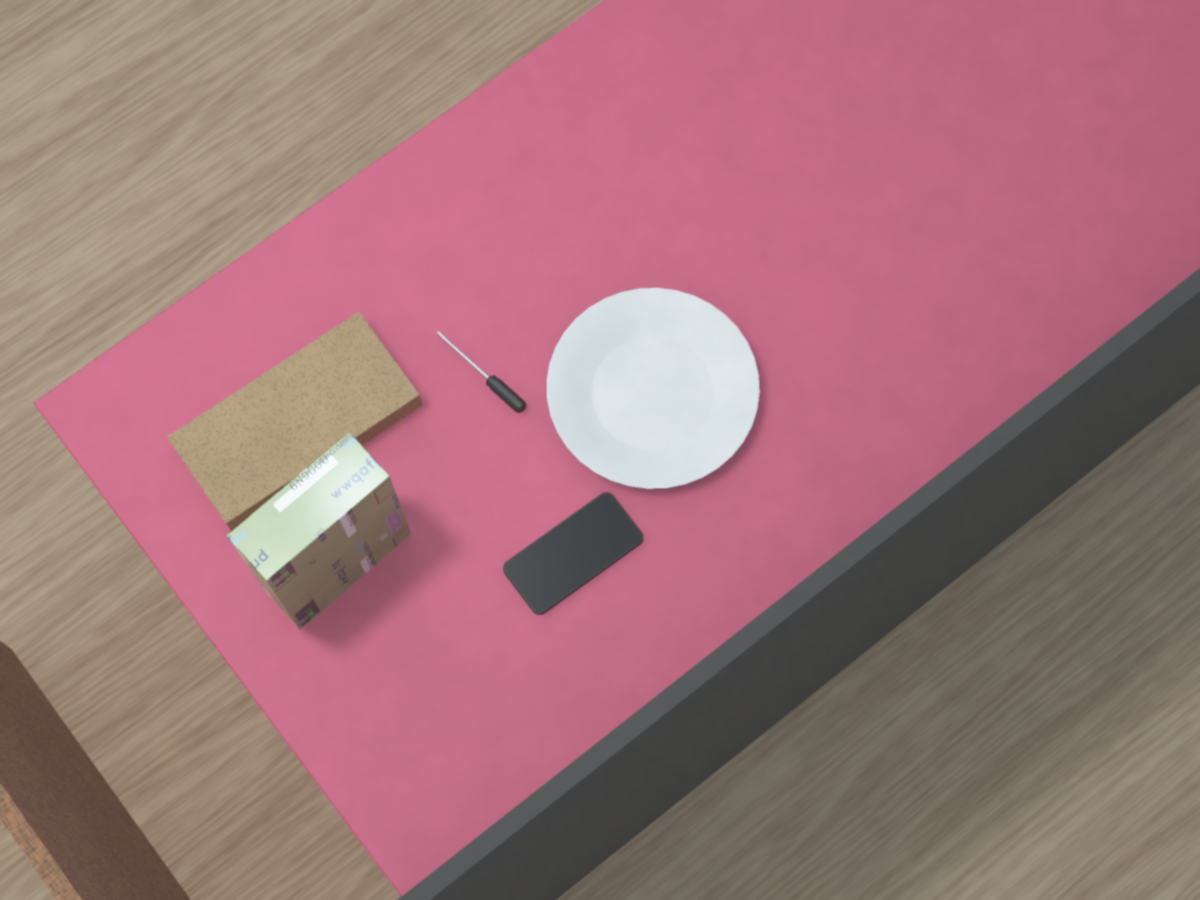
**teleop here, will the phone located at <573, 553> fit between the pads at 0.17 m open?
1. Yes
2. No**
1.

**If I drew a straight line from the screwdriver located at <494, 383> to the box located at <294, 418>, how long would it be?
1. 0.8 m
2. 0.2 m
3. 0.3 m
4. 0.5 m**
2.

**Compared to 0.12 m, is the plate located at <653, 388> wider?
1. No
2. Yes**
2.

